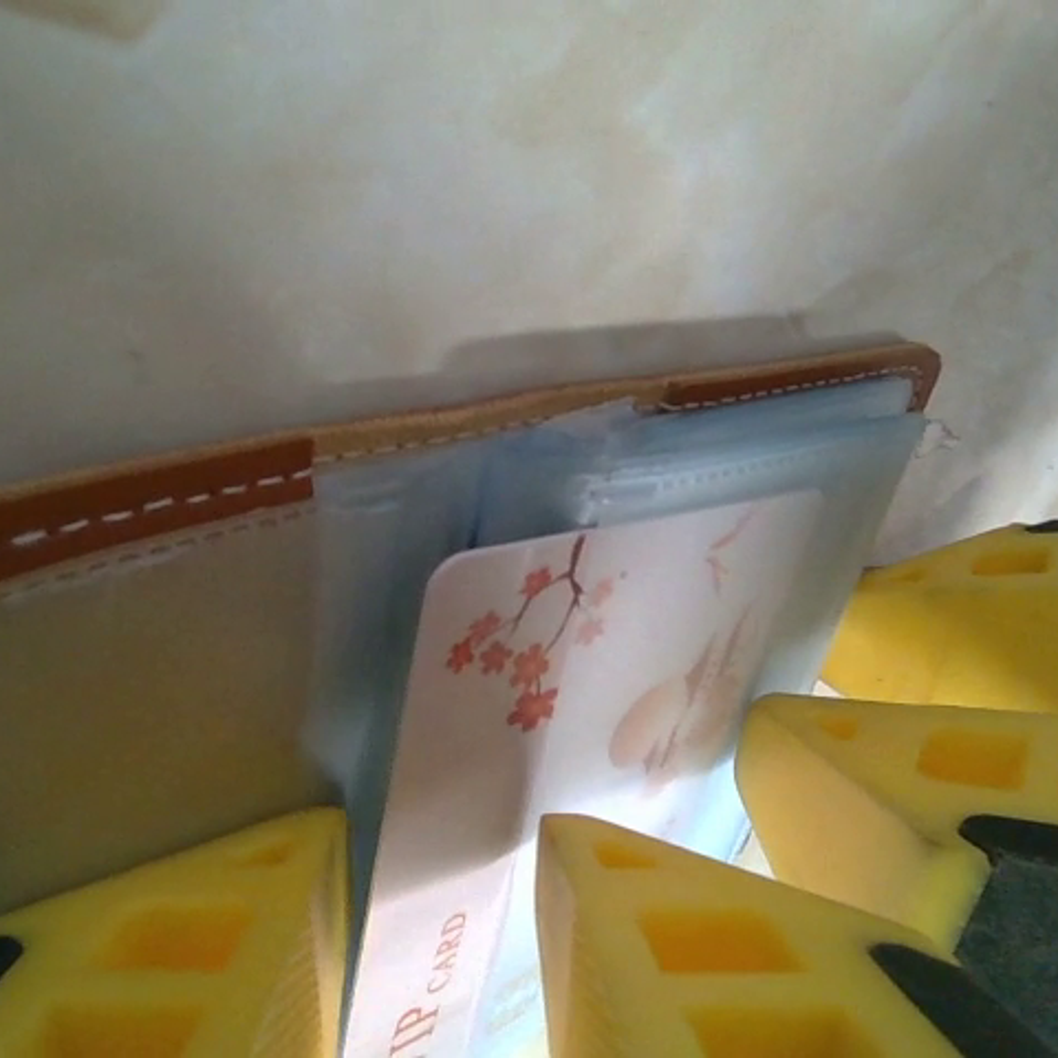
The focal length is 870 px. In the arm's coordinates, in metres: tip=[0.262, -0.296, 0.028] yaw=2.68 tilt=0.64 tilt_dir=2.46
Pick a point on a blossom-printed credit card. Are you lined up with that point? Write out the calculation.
Blossom-printed credit card: pixel (629, 618)
Where the gripper would land if lowered straight down: (444, 852)
Offset right in the picture ≈ 0.022 m
Offset up in the picture ≈ 0.024 m
Picture right, in the arm's axes = (cos(yaw), sin(yaw)) = (cos(2.68), sin(2.68)) = (-0.895, 0.445)
Picture up, in the arm's axes = (-sin(yaw), cos(yaw)) = (-0.445, -0.895)
Move = offset right × picture right + offset up × picture up = 0.022 × (-0.895, 0.445) + 0.024 × (-0.445, -0.895) = (-0.030, -0.012) m
New position = tip + move = (0.262, -0.296) + (-0.030, -0.012) = (0.232, -0.308) m
Length of the move = √((-0.030)² + (-0.012)²) = 0.032 m
Lined up (within 0.02 m)? 0.032 ≥ 0.02, so no
